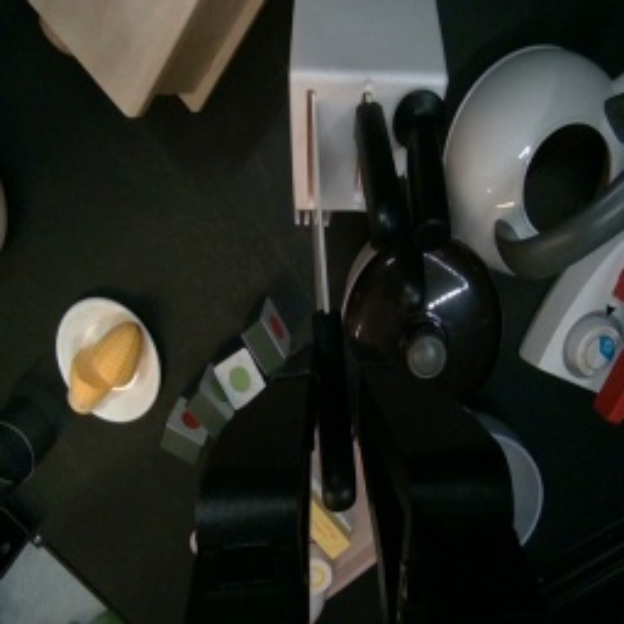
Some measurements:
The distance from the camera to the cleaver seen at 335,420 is 122 mm.
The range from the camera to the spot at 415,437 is 80 mm.
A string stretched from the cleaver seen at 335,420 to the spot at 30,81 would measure 342 mm.
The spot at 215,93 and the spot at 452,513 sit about 299 mm from each other.
